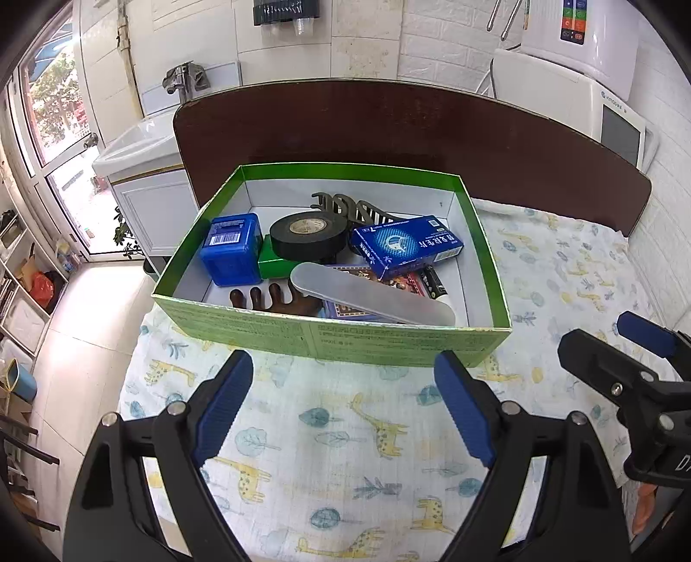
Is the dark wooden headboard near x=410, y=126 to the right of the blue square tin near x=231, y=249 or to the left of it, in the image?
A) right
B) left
A) right
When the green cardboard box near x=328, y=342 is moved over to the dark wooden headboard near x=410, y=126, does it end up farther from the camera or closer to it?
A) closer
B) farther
B) farther
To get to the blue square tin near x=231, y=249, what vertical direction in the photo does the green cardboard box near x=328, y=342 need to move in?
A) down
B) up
B) up
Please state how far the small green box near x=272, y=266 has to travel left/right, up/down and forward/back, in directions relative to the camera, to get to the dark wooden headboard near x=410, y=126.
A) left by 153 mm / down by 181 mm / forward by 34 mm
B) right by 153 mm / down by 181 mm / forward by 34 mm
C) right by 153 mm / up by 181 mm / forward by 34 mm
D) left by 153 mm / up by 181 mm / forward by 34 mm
C) right by 153 mm / up by 181 mm / forward by 34 mm
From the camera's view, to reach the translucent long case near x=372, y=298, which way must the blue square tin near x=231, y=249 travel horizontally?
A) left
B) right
B) right
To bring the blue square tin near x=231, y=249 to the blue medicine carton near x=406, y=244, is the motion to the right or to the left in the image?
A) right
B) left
A) right
